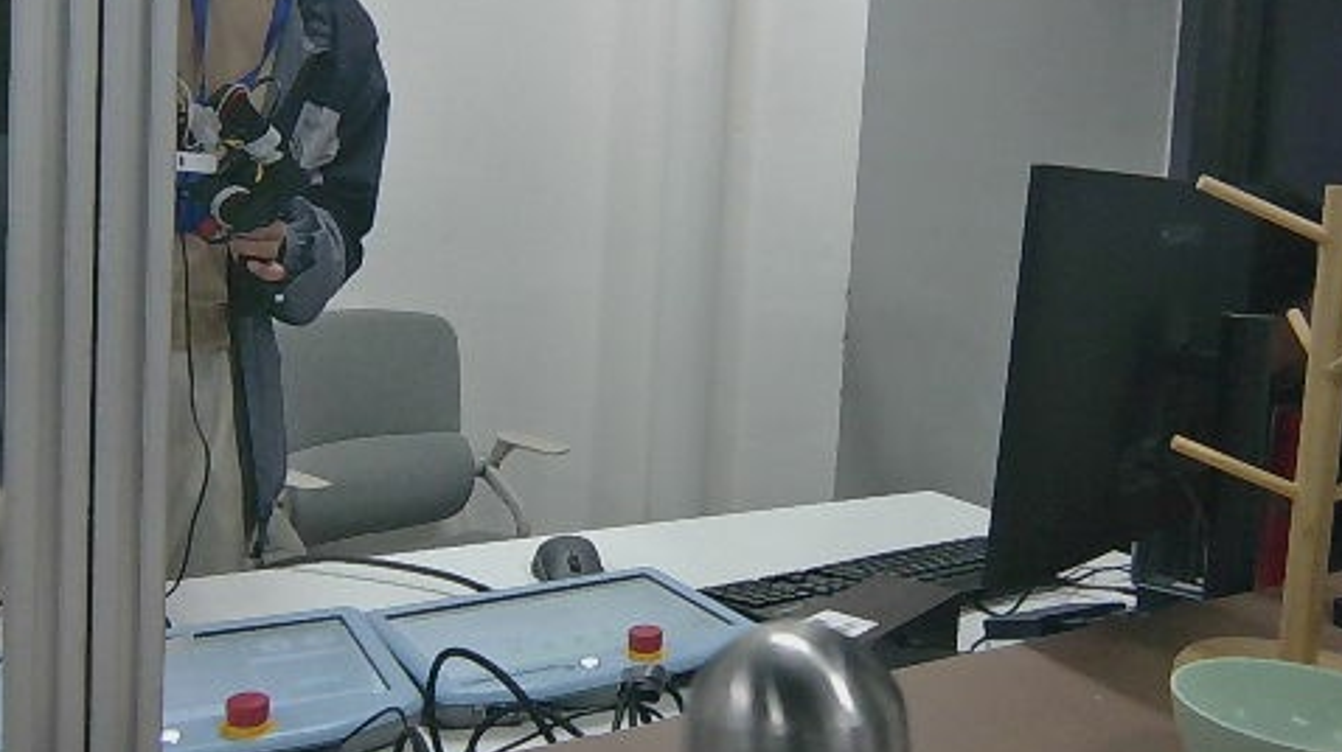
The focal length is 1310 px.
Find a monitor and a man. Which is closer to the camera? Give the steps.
Monitor: pixel (1132, 349), depth ≈ 108.2 cm
Man: pixel (276, 35), depth ≈ 145.0 cm
Comparison: 108.2 < 145.0
Closer: monitor
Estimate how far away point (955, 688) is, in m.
0.841
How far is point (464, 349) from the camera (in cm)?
279.7
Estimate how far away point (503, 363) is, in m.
2.854
